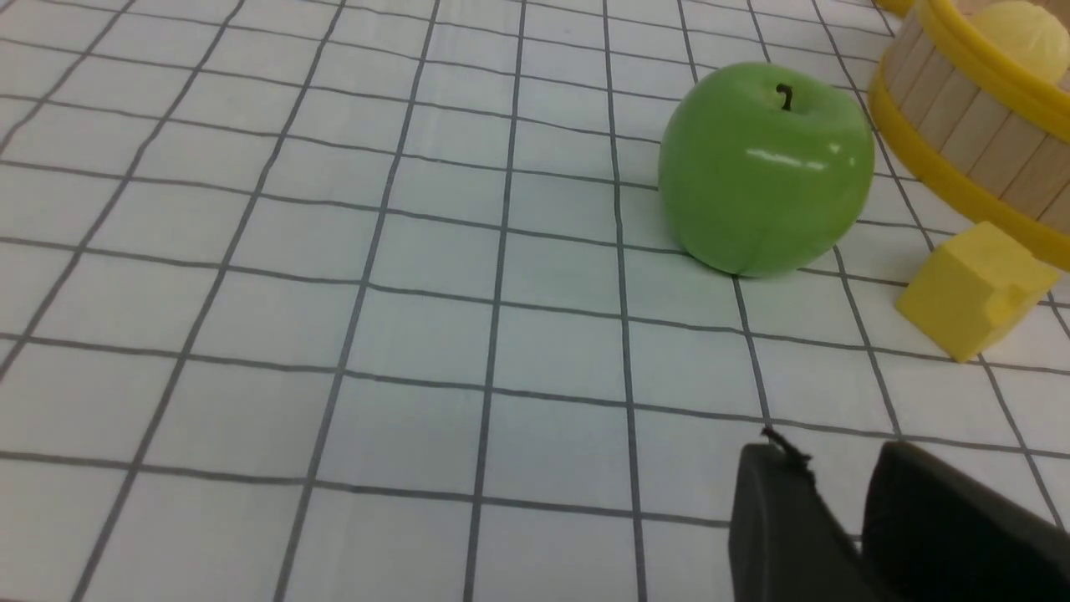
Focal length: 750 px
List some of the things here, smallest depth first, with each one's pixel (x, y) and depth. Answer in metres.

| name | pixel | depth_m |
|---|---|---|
| green apple | [763, 168] | 0.263 |
| yellow block | [978, 284] | 0.283 |
| yellow basket | [989, 136] | 0.346 |

